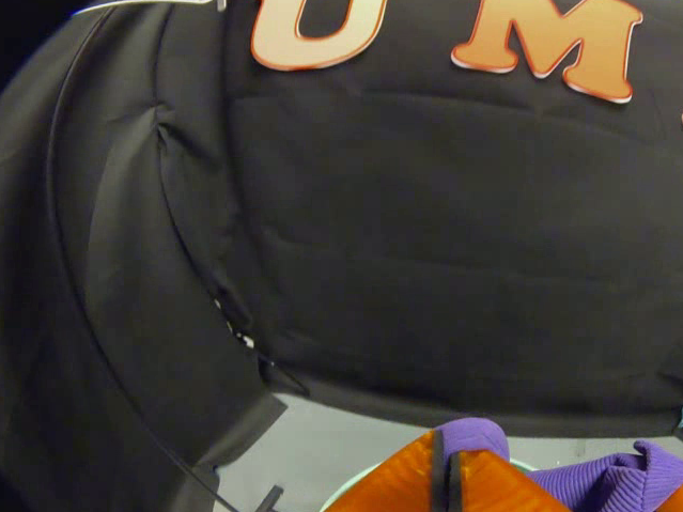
Along the camera's viewing axis, the spot at (x=561, y=450) is 68.5 centimeters out.
From the lens, the spot at (x=439, y=346) is about 73.3 centimeters away.
In this image, the spot at (x=363, y=325) is behind the spot at (x=676, y=167) by roughly 35.7 centimeters.
Relative to the camera, the spot at (x=409, y=283) sits at a depth of 69.0 centimeters.
